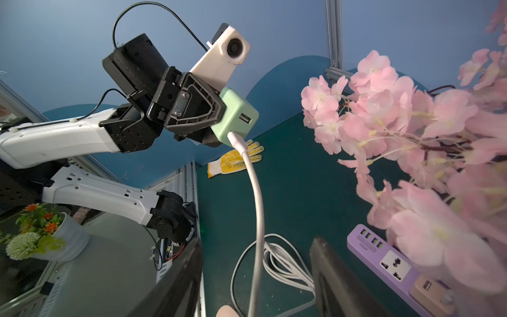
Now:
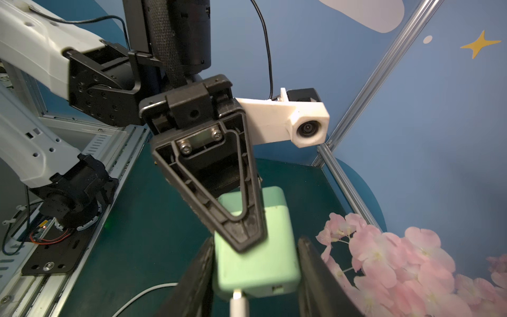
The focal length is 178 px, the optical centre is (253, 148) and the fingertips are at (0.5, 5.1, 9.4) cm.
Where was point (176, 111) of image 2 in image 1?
[161, 102]
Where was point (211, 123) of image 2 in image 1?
[180, 92]
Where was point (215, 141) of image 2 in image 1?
[188, 98]
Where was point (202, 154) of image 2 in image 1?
[187, 109]
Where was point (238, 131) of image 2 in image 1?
[192, 83]
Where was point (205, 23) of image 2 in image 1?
[151, 49]
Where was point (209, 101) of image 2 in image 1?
[172, 85]
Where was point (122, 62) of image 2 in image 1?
[129, 109]
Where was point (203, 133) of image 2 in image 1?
[180, 100]
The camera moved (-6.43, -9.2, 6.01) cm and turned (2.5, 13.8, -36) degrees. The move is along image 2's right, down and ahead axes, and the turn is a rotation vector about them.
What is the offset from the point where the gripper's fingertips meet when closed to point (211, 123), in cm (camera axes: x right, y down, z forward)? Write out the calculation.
In image 1: (180, 92)
Lens distortion: small
Without the rotation = (180, 92) rotated by (-2.5, -13.8, 36) degrees = (180, 46)
Shift in y = 46 - 123 = -77 px
Pixels from centre = 46 - 148 = -102 px
Depth = (focal length * move down - pixels from centre * move ahead) / shift = (178 * (-9.2) - (-102) * 6.01) / (-77) = (-1637.6 - (-613.02)) / (-77) = -1024.58 / (-77) = 13.3 cm
Right of the camera = (x - centre x) * depth / focal length = (211 - 253) * 13.3 / 178 = -3.1 cm
Down from the camera = (y - centre y) * depth / focal length = (123 - 148) * 13.3 / 178 = -1.9 cm
From the fingertips = (right, down, depth) - fingertips = (-3.1, -1.9, 13.3) - (0.5, 5.1, 9.4) = (-3.6, -7.0, 3.9) cm
Would closing now pinch that exact spot? no
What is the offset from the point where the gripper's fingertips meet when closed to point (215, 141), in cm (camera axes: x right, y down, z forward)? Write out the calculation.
In image 1: (188, 98)
Lens distortion: small
Without the rotation = (188, 98) rotated by (-2.5, -13.8, 36) degrees = (184, 57)
Shift in y = 57 - 141 = -84 px
Pixels from centre = 57 - 148 = -91 px
Depth = (focal length * move down - pixels from centre * move ahead) / shift = (178 * (-9.2) - (-91) * 6.01) / (-84) = (-1637.6 - (-546.91)) / (-84) = -1090.69 / (-84) = 13.0 cm
Right of the camera = (x - centre x) * depth / focal length = (215 - 253) * 13.0 / 178 = -2.8 cm
Down from the camera = (y - centre y) * depth / focal length = (141 - 148) * 13.0 / 178 = -0.5 cm
From the fingertips = (right, down, depth) - fingertips = (-2.8, -0.5, 13.0) - (0.5, 5.1, 9.4) = (-3.3, -5.6, 3.6) cm
Would closing now pinch that exact spot? no
